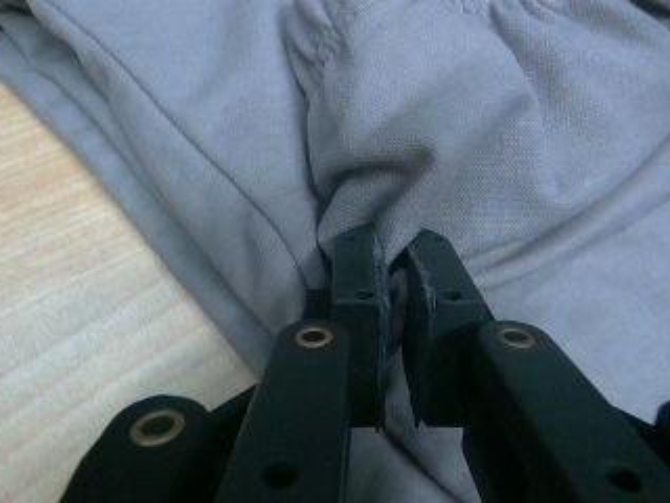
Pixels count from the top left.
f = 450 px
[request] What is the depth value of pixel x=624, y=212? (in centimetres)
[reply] Approximately 12.2 cm.
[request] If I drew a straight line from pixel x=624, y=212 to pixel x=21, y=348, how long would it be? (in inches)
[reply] They're about 6.1 in apart.
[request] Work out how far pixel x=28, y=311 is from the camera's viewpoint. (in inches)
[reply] Its depth is about 4.2 in.
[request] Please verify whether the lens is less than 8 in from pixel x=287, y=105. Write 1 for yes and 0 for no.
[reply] 1
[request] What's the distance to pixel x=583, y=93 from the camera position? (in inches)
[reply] Its depth is about 4.5 in.
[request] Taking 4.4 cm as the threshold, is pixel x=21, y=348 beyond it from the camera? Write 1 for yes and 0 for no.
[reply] 1
